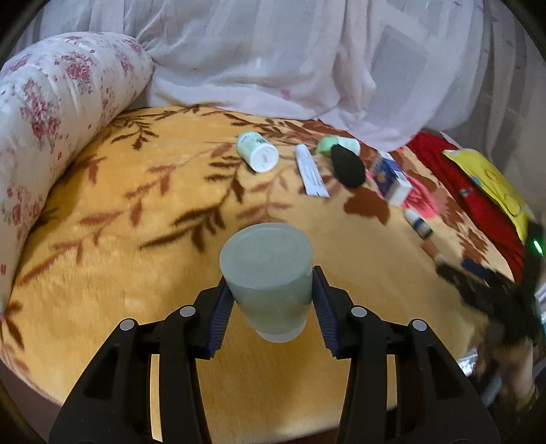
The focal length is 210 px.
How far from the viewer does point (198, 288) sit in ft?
0.510

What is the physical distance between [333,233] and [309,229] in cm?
3.3

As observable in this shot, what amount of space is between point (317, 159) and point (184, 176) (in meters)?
0.247

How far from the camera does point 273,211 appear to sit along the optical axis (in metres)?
0.268

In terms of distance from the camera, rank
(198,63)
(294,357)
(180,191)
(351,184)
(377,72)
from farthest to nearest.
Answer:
(377,72), (198,63), (351,184), (180,191), (294,357)

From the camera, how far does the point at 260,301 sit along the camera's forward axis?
0.091m

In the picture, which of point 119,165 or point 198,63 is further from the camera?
point 198,63

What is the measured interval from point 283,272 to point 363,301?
116 millimetres

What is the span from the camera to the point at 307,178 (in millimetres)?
319

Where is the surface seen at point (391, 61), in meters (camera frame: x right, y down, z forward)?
(0.355, -0.485, 0.423)

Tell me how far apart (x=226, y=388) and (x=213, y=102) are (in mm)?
581

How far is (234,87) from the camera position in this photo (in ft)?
1.561

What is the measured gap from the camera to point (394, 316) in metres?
0.154

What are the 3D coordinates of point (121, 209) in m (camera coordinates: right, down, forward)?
(-0.186, -0.014, 0.207)

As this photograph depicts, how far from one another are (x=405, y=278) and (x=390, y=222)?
13.5 cm

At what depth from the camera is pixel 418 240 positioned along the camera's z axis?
282mm

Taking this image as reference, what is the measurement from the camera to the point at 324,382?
112 mm

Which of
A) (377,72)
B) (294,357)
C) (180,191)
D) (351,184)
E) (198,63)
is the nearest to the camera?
(294,357)

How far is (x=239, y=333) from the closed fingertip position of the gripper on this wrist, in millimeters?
52

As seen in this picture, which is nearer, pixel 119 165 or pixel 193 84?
pixel 119 165

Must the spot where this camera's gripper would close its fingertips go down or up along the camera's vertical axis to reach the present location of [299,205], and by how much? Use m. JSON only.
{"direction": "up", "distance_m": 0.057}

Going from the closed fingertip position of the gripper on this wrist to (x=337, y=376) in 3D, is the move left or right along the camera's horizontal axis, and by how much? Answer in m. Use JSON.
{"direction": "right", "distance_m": 0.045}

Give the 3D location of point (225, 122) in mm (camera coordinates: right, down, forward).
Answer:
(-111, -224, 430)

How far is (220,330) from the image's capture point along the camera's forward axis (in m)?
0.077

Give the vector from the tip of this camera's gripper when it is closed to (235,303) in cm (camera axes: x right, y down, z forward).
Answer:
(-2.9, 2.7, 1.7)

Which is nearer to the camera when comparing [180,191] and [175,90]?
[180,191]

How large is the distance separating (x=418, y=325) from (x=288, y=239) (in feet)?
0.249
